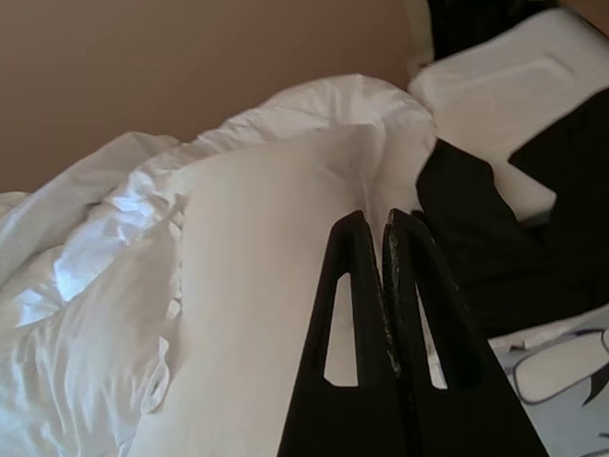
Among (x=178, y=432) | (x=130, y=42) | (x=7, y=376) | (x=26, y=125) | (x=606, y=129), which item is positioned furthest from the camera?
(x=26, y=125)

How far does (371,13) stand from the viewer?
6.520 ft

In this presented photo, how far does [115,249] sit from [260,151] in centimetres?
50.0

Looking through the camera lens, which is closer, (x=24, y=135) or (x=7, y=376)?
(x=7, y=376)

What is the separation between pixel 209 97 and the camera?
221.3 cm

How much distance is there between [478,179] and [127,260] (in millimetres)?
617

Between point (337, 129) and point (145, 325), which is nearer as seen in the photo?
point (145, 325)

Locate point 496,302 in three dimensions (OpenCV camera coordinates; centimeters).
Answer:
(25.0, 9.6, 67.6)

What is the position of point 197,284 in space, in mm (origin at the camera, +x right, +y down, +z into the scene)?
(-160, 85, 812)

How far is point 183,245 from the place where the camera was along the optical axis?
930mm

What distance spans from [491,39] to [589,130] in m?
0.71

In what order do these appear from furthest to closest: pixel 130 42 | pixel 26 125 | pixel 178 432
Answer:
pixel 26 125 > pixel 130 42 > pixel 178 432

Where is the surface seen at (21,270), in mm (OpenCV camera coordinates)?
(-705, 106, 1367)

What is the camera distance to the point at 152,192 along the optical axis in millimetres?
1266

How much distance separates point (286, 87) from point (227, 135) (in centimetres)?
77.0

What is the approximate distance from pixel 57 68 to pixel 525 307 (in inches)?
82.70

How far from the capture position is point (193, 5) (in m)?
2.01

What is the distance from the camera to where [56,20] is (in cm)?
206.5

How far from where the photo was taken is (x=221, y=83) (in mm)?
2172

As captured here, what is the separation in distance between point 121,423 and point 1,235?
77.6 centimetres

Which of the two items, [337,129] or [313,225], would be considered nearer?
[313,225]

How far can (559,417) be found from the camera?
15.03 inches

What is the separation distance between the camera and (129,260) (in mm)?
957
